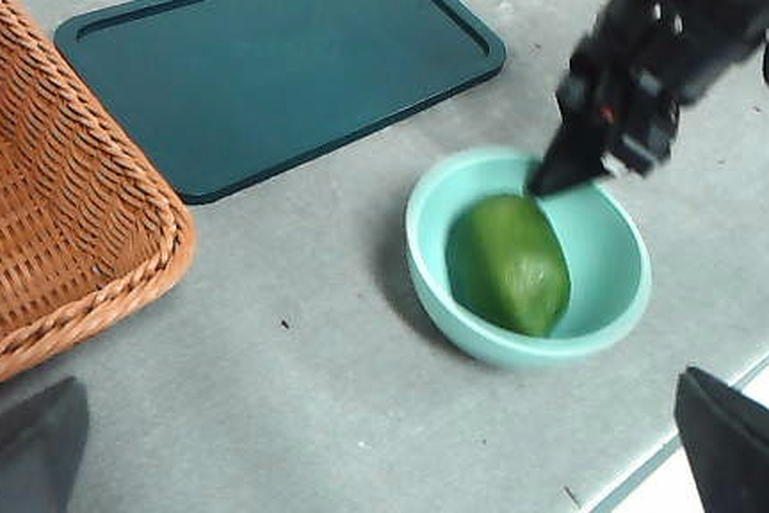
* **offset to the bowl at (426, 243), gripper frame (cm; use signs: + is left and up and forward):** (-2.0, -9.3, 27.1)
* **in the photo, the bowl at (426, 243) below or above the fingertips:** above
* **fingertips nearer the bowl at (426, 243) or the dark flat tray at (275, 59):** bowl
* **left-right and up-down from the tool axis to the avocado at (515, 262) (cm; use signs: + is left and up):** (-6.3, -9.7)
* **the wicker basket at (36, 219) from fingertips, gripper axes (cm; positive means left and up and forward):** (17.5, -7.9, 27.0)
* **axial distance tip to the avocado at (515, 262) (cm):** 25.7
